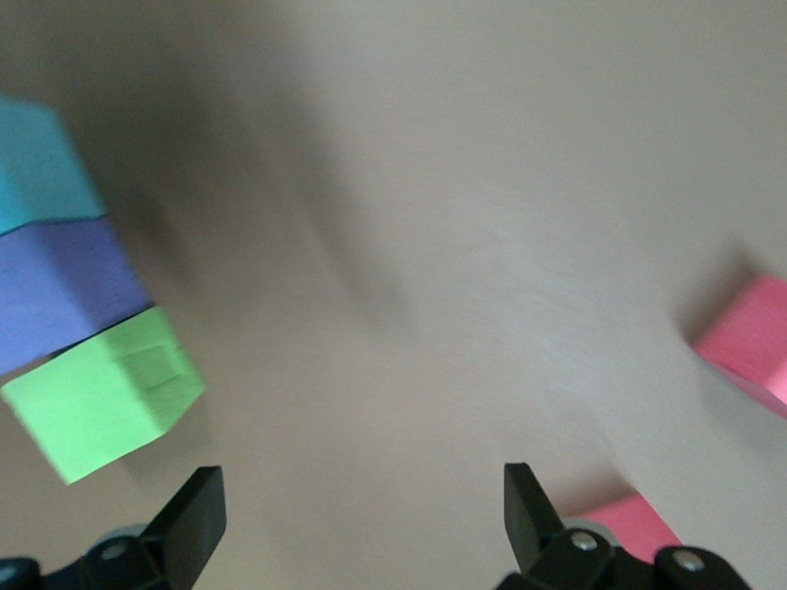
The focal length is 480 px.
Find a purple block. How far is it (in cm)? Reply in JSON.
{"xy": [69, 283], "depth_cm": 23.1}
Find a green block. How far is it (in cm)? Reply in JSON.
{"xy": [105, 398], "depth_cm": 23.4}
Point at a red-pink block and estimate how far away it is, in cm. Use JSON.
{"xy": [744, 344], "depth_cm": 25.7}
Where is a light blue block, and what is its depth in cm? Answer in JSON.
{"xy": [44, 181], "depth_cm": 24.3}
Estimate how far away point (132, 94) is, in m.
0.258
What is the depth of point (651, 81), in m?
0.262
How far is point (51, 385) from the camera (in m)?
0.232
